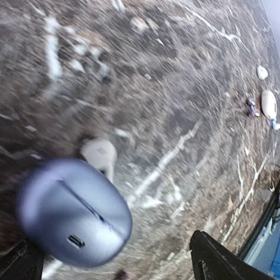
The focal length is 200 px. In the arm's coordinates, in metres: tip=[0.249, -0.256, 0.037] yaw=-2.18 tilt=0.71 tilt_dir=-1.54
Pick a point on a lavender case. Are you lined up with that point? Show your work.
Lavender case: at (74, 213)
Spot straight below the gripper: (93, 229)
Gap right in the picture ≈ -0.024 m
Gap up in the picture ≈ 0.025 m
Picture right, in the arm's axes = (cos(yaw), sin(yaw)) = (cos(-2.18), sin(-2.18)) = (-0.572, -0.820)
Picture up, in the arm's axes = (-sin(yaw), cos(yaw)) = (0.820, -0.572)
Move = gap right × picture right + gap up × picture up = -0.024 × (-0.572, -0.820) + 0.025 × (0.820, -0.572) = (0.034, 0.005) m
New position = tip + move = (0.249, -0.256) + (0.034, 0.005) = (0.283, -0.251) m
Distance to move = √(0.034² + 0.005²) = 0.034 m
Lined up (within 0.02 m)? 0.034 ≥ 0.02, so no
